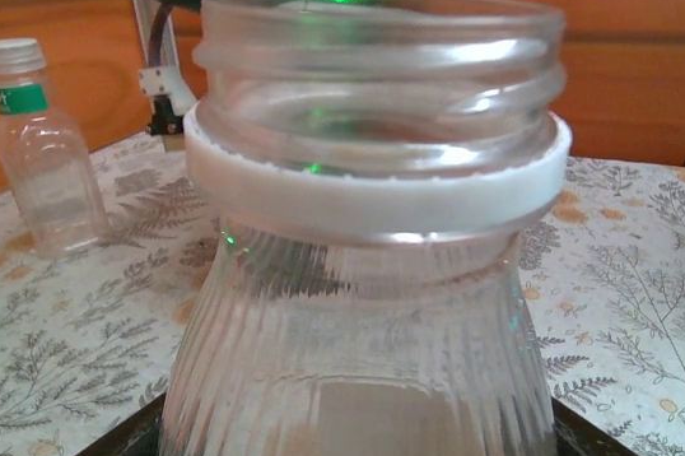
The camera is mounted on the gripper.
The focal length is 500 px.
1. Splitting the photo down the middle, which half would be safe to throw away if the white cap at (x=4, y=56) is needed, right or left?
Right.
2. If this photo were cropped to just its left half, would most of the white cap at (x=4, y=56) survive the crop?
Yes.
3. Which side should I shove the green label at (x=21, y=99) from, left or right, so it slides out of the frame across the closer side edge?
Right.
